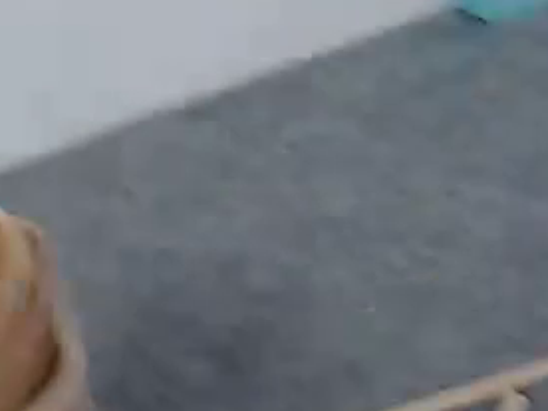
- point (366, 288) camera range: 39.8 cm
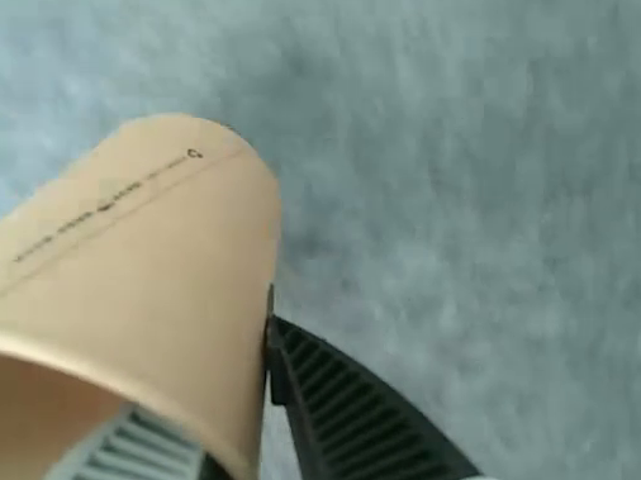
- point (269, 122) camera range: 19.5 cm
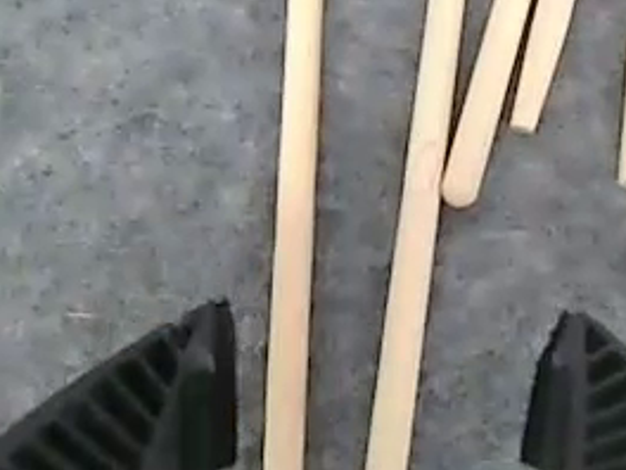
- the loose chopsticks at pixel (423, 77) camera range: 16.7 cm
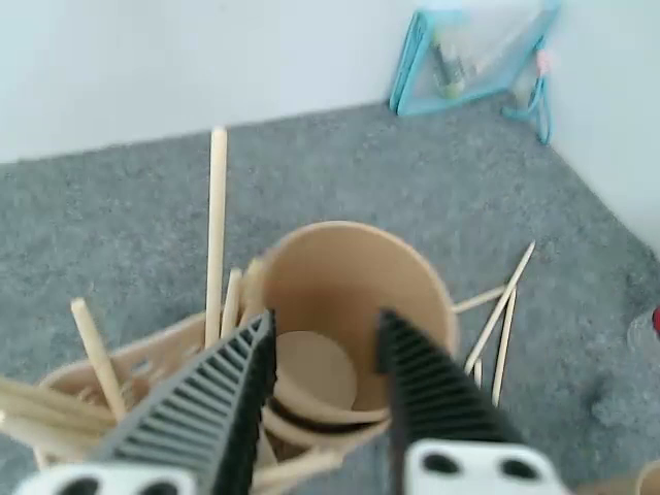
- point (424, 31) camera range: 51.0 cm
